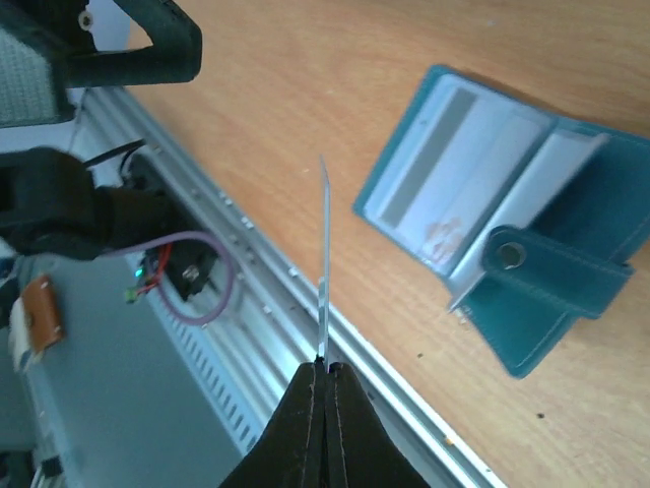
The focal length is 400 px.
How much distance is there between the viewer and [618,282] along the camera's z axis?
0.448 ft

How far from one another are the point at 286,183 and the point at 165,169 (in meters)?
0.190

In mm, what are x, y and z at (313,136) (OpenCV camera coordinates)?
(-7, -79, 305)

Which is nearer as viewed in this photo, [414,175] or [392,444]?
[392,444]

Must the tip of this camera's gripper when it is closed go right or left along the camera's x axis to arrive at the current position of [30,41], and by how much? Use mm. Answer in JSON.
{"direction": "left", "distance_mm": 57}

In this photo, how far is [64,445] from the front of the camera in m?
0.610

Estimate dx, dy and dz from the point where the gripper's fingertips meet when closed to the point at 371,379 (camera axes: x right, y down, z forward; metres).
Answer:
(0.032, 0.059, 0.173)

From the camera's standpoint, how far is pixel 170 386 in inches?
16.55

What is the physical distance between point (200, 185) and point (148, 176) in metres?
0.084

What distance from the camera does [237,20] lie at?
36.9 centimetres

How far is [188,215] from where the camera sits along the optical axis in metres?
0.398

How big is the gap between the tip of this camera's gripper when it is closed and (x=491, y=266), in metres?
0.090

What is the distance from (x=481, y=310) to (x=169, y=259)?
0.317 metres

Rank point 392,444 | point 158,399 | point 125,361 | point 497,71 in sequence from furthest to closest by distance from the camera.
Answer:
1. point 125,361
2. point 158,399
3. point 497,71
4. point 392,444

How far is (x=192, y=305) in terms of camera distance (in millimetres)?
398

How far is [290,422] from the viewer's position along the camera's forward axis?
0.065m

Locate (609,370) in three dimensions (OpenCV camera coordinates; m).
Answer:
(0.133, 0.060, 0.183)

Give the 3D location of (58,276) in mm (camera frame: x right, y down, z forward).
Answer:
(-429, 57, 644)

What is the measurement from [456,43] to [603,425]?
21.5 centimetres

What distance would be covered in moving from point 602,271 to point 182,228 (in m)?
0.350

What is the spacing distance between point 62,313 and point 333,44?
1.958 feet

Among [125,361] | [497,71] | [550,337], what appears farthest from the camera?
[125,361]

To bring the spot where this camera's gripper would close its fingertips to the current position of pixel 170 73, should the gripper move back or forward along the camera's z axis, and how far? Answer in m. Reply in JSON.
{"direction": "forward", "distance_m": 0.029}

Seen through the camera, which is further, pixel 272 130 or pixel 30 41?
pixel 272 130

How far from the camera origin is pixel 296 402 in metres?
0.072

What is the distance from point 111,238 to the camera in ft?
1.195

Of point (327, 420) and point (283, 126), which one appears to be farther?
point (283, 126)
